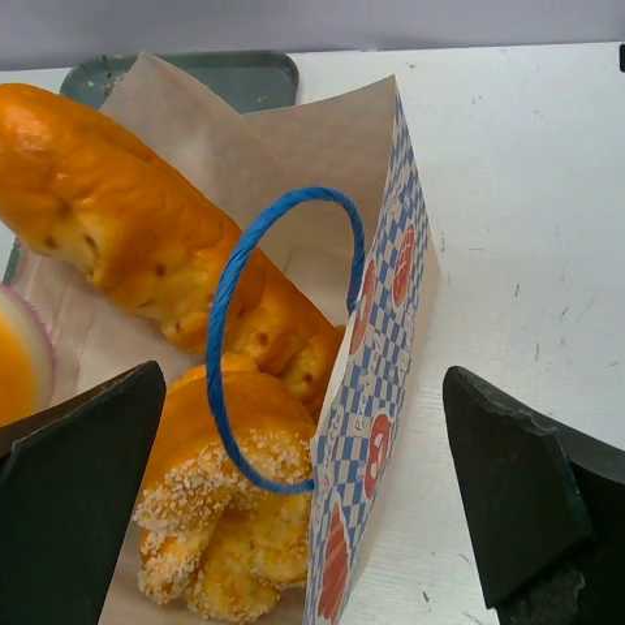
* **finger-to-paper bag at 344,142 gap:** 16.1 centimeters.
